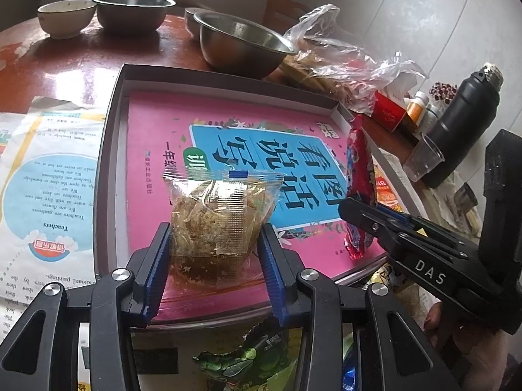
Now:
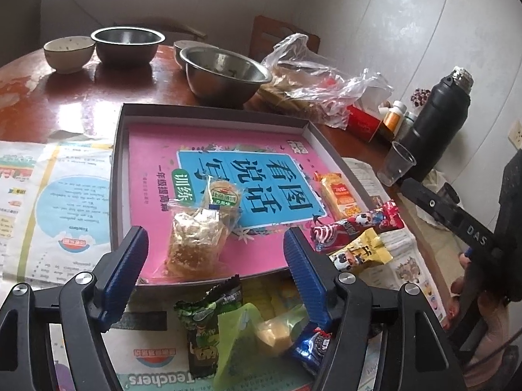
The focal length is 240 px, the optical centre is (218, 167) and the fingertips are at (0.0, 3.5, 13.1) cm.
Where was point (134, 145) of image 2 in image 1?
[135, 116]
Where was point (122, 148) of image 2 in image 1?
[119, 118]
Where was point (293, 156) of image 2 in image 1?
[324, 140]
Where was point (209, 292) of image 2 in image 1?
[247, 335]
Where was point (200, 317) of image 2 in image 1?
[233, 371]
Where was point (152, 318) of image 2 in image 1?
[158, 358]
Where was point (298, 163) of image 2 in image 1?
[331, 148]
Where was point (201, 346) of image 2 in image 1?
out of view
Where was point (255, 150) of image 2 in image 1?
[283, 130]
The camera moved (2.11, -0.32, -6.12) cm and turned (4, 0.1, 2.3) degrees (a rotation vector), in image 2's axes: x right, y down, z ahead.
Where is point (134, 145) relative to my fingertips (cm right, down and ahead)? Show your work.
Same point in image 1: (135, 116)
Lens distortion: small
With the camera's turn undone = (135, 116) rotated by (-4, -0.1, -2.3) degrees = (134, 137)
Parallax in y = 137 - 145 = -8 px, too small to triangulate
Depth ~ 26.7 cm
Right of the camera ~ -9.8 cm
Down from the camera ~ -2.6 cm
Offset = (right, down, depth) - fingertips = (-9.8, -2.6, 26.7) - (0.0, 3.5, 13.1) = (-9.8, -6.1, 13.6) cm
Between the fingers? no
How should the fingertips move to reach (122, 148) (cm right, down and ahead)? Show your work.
Same point in image 1: (119, 118)
Lens distortion: small
With the camera's turn undone = (119, 118) rotated by (-4, -0.1, -2.3) degrees = (118, 139)
Parallax in y = 139 - 148 = -9 px, too small to triangulate
Depth ~ 25.0 cm
Right of the camera ~ -10.6 cm
Down from the camera ~ -2.2 cm
Offset = (right, down, depth) - fingertips = (-10.6, -2.2, 25.0) - (0.0, 3.5, 13.1) = (-10.6, -5.7, 11.9) cm
Between the fingers? no
